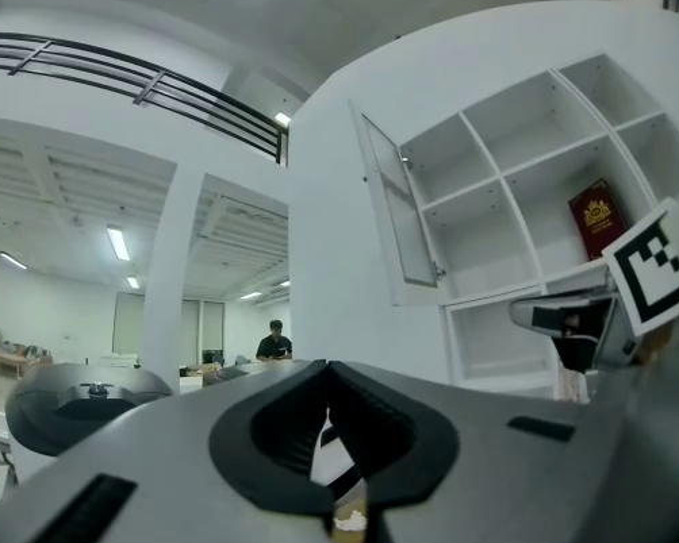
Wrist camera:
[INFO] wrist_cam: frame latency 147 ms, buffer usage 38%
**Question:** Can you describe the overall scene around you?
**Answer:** I'm in a bright, mostly white indoor space with a wall of shelving on the right and a railed upper level at the top left. In the background, a person in dark clothing sits in a room lit by ceiling lights. My dark gripper fingers fill the bottom of the view.

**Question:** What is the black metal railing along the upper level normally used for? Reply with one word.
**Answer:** Safety

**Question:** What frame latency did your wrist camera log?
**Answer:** 147 ms

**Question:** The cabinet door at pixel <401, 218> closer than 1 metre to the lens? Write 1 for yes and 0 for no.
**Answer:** 1

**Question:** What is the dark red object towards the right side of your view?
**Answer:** It is a dark red book or booklet with a gold emblem on its front.

